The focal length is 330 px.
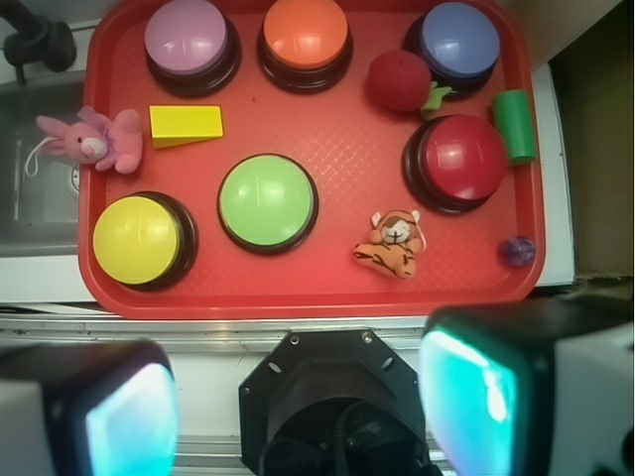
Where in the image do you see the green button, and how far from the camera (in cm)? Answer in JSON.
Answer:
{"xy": [267, 201], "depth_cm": 25.3}

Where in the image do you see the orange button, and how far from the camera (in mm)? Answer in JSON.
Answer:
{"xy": [305, 37], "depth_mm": 261}

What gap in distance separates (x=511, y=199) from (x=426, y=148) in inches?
4.17

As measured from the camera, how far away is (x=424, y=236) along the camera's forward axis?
11.44 inches

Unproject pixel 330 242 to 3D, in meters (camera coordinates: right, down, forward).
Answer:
(0.026, 0.000, 0.289)

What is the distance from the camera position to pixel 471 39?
0.263 meters

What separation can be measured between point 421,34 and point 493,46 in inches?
2.54

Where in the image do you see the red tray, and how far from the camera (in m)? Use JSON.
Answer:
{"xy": [327, 294], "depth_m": 0.288}

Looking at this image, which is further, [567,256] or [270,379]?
[567,256]

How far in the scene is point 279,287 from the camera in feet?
0.942

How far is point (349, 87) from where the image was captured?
0.295 m

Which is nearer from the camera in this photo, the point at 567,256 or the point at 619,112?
the point at 619,112

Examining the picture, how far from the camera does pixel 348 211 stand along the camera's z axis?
0.951 feet

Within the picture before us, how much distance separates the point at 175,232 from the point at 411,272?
7.28 inches

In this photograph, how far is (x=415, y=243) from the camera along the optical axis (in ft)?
0.844

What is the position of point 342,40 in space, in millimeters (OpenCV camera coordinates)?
(34, -169, 265)

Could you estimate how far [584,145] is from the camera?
288 mm

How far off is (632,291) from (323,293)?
0.267 meters

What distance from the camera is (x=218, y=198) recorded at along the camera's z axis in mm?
259

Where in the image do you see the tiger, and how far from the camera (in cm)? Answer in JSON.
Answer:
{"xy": [391, 244], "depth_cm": 26.5}
